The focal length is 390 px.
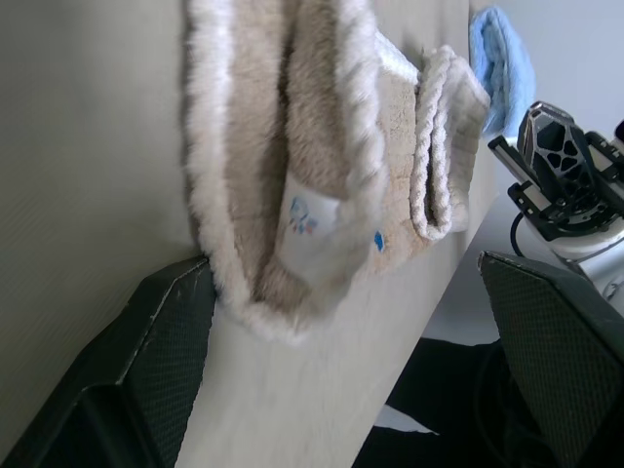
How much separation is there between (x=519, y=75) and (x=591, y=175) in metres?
0.306

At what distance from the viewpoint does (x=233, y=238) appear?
0.094 m

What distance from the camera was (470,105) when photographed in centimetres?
24.4

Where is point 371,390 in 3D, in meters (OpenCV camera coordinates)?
(0.032, 0.081, 0.204)

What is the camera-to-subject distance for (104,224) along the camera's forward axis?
7.4 cm

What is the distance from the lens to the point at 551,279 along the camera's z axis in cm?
7.3

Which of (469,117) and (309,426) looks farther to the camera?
(469,117)

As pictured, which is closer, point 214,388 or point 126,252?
point 126,252

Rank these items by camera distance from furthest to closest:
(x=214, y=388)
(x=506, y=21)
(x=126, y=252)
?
1. (x=506, y=21)
2. (x=214, y=388)
3. (x=126, y=252)

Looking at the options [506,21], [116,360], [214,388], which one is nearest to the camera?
[116,360]

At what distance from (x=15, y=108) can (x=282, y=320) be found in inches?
2.90

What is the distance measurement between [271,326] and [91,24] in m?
0.079

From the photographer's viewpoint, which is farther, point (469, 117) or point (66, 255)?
point (469, 117)

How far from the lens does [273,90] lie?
3.85 inches

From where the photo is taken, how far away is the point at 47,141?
6.5 centimetres

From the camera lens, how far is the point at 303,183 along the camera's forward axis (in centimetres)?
9.6

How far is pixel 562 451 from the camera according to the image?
0.222 feet

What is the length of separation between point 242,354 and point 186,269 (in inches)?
1.39

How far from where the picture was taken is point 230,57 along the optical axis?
3.56 inches

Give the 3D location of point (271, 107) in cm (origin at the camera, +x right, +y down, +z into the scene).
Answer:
(-1.0, -3.3, 9.8)

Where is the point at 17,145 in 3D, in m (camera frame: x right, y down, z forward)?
(-0.048, -0.015, 0.062)

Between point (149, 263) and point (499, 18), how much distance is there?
0.505m

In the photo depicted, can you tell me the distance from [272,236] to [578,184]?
180 mm
